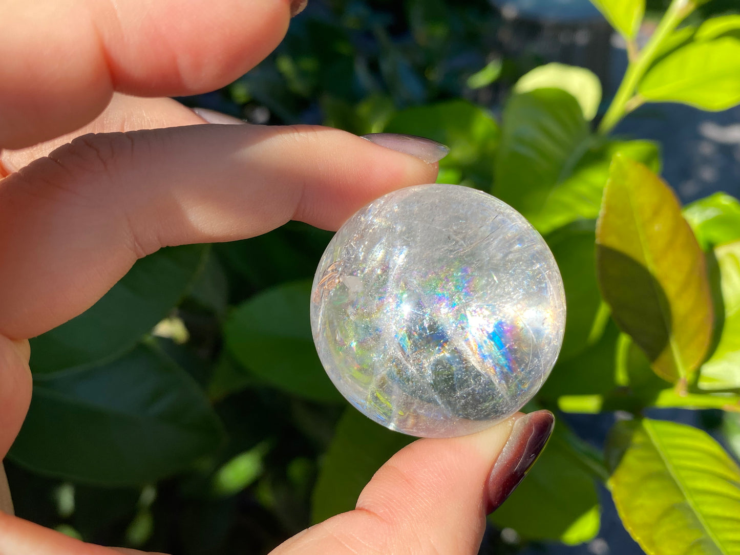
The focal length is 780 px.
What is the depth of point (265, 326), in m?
0.179
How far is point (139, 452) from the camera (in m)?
0.183
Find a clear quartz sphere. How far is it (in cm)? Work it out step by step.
Position in the image: (437, 311)
Edge pixels: (313, 286), (562, 335)
Size in pixels = sqrt((562 - 313)**2 + (335 - 286)**2) = 254 px
Physical size ~ 4.2 cm
Distance from the camera = focal length * physical size / size in pixels = 780 * 4.2 / 254 = 12.9 cm
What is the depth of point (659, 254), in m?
0.144
